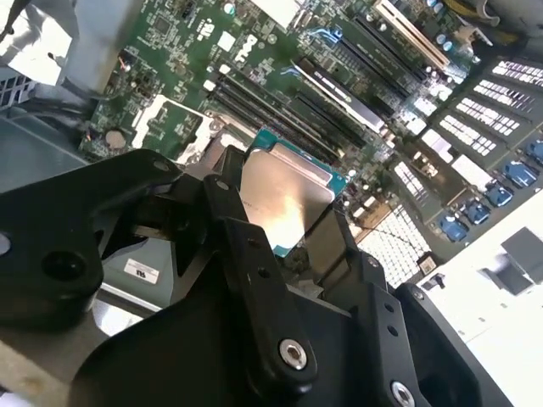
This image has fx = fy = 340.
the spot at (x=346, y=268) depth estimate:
12.0 cm
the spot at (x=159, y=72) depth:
31.8 cm
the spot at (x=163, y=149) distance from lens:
35.8 cm
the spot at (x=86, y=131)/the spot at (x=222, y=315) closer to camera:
The spot at (x=222, y=315)
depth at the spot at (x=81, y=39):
31.6 cm
